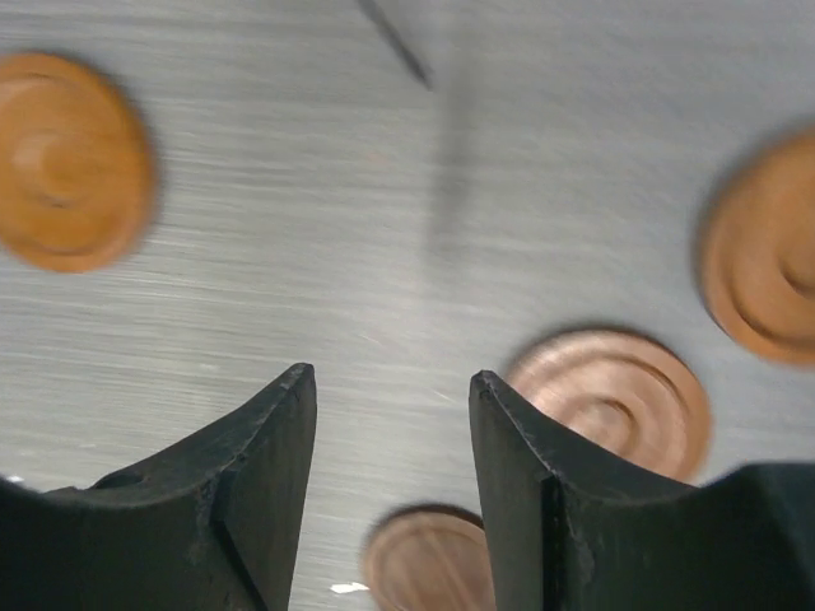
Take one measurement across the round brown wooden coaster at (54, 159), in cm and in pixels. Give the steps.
True size ≈ 10.7 cm
Edge pixels: (19, 55), (90, 268)
Apparent size = √((90 - 19)² + (268 - 55)²) = 225 px
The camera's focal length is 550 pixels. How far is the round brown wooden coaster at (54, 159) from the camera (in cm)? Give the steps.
Distance = focal length · true size / apparent size = 550 · 10.7 / 225 = 26.2 cm
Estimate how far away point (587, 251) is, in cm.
26.6
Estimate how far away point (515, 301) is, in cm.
27.8
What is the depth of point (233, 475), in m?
0.08
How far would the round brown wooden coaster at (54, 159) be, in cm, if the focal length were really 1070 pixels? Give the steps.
Distance = focal length · true size / apparent size = 1070 · 10.7 / 225 = 50.9 cm
